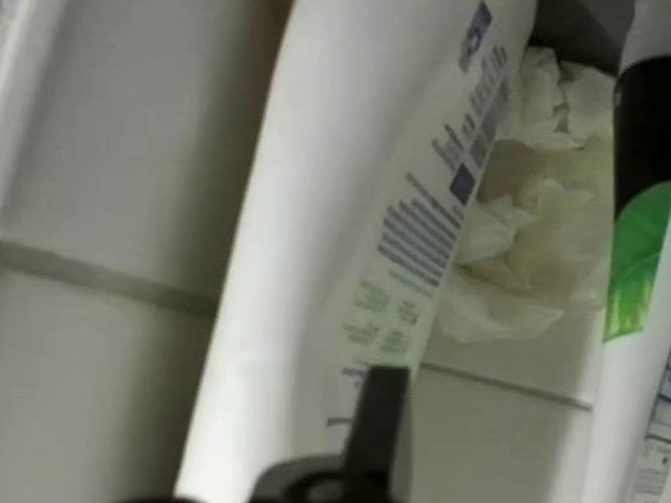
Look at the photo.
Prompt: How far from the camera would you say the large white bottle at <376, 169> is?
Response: 197mm.

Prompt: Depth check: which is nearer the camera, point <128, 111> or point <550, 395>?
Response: Point <128, 111>.

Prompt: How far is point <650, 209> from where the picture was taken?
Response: 192mm.

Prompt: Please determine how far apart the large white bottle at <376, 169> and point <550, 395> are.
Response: 181mm.

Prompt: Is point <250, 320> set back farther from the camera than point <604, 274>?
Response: Nope.

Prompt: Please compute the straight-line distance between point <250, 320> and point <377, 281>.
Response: 42mm.

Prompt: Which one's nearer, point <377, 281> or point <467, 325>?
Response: Point <377, 281>.

